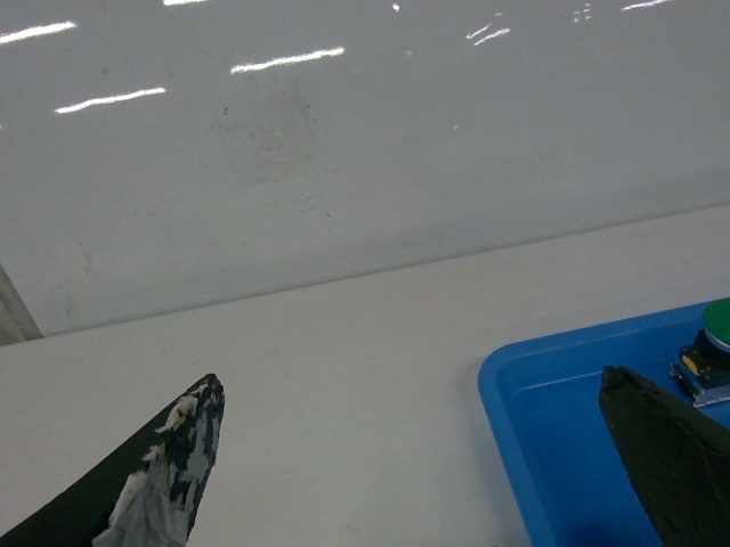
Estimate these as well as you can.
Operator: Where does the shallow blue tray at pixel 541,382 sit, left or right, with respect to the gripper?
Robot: Pretty sure it's right.
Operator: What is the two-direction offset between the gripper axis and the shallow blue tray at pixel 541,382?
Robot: Shift 11.8 cm to the right and 17.3 cm down.
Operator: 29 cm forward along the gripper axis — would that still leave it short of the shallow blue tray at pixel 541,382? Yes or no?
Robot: no
